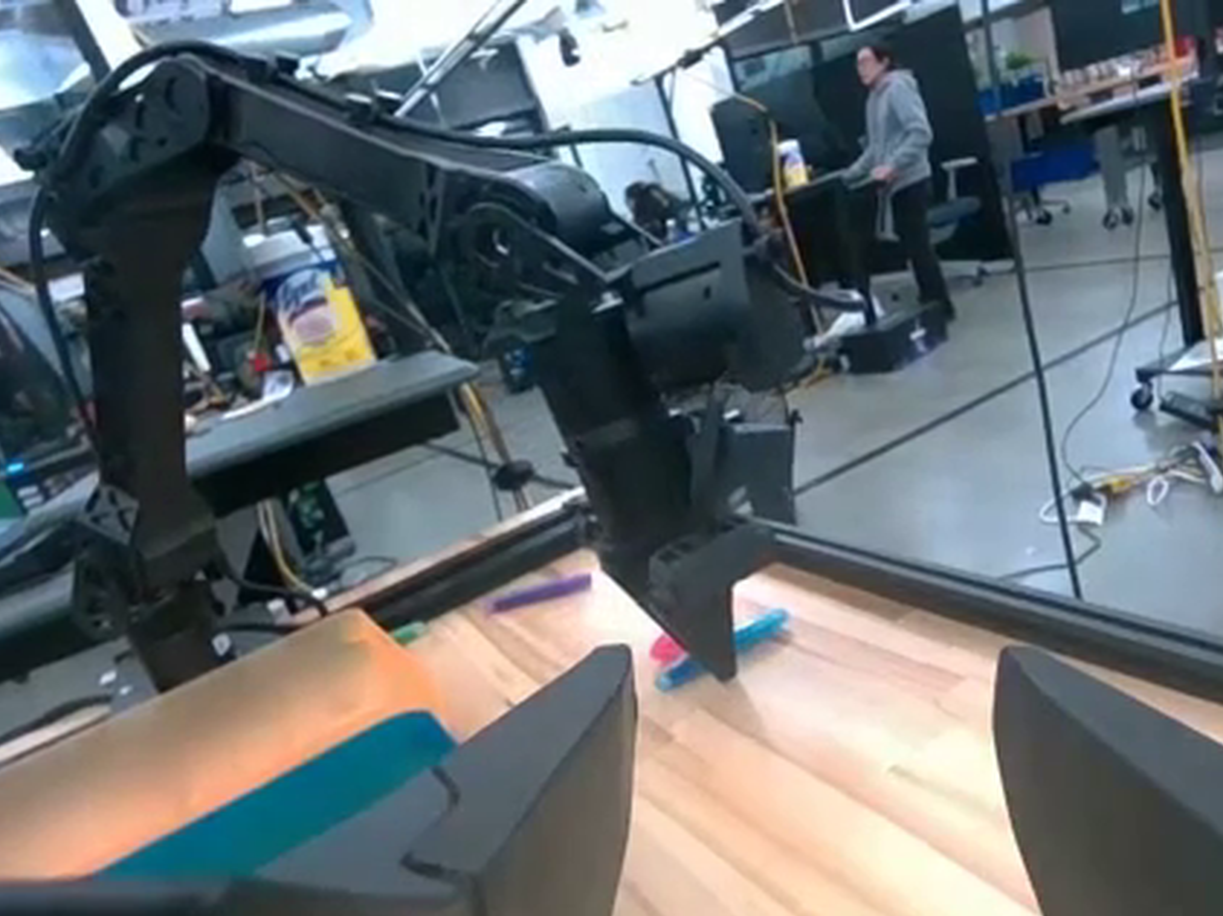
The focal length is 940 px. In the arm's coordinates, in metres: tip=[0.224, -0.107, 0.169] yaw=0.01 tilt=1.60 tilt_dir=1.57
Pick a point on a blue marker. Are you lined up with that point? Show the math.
Blue marker: at (772, 624)
Going straight down, the gripper lands: below the picture
Error right in the picture ≈ -0.038 m
Error up in the picture ≈ 0.406 m
Picture right, in the arm's axes = (cos(yaw), sin(yaw)) = (cos(0.01), sin(0.01)) = (1.000, 0.010)
Picture up, in the arm's axes = (-sin(yaw), cos(yaw)) = (-0.010, 1.000)
Move = error right * picture right + error up * picture up = -0.038 * (1.000, 0.010) + 0.406 * (-0.010, 1.000) = (-0.042, 0.406) m
Goal = tip + move = (0.224, -0.107) + (-0.042, 0.406) = (0.182, 0.299) m
Length of the move = sqrt((-0.042)^2 + 0.406^2) = 0.408 m
Lined up (within 0.02 m)? 0.408 >= 0.02, so no
